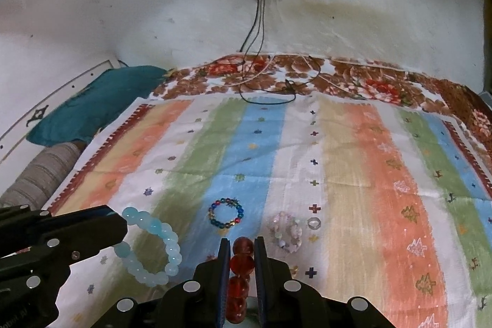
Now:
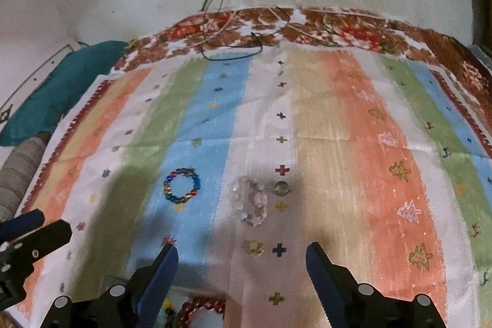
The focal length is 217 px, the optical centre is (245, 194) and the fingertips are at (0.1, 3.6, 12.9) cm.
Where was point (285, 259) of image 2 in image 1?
[316, 281]
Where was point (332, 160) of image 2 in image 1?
[355, 203]
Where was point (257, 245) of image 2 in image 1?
[294, 267]
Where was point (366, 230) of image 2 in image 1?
[381, 261]
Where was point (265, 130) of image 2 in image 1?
[300, 174]
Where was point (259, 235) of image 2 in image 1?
[295, 260]
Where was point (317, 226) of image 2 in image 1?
[342, 257]
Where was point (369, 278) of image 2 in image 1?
[382, 301]
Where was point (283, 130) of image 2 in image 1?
[316, 175]
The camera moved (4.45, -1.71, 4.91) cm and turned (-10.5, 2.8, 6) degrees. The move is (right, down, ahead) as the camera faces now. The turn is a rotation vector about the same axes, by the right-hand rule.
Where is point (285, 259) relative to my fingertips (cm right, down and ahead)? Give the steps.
Same point in image 1: (316, 281)
Lens distortion: too large to triangulate
Depth ≈ 23.4 cm
Right of the camera ≈ 4.6 cm
Down from the camera ≈ 7.4 cm
Offset = (right, down, depth) - fingertips = (4.6, 7.4, 23.4) - (0.1, 3.6, 12.9) = (4.5, 3.8, 10.5) cm
Would closing now pinch that exact spot? no
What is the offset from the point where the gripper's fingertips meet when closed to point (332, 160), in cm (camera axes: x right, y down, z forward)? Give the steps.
Same point in image 1: (355, 203)
Lens distortion: too large to triangulate
Depth ≈ 29.6 cm
Right of the camera ≈ 12.7 cm
Down from the camera ≈ -4.8 cm
Offset = (right, down, depth) - fingertips = (12.7, -4.8, 29.6) - (0.1, 3.6, 12.9) = (12.6, -8.4, 16.7) cm
Would closing now pinch that exact spot? no
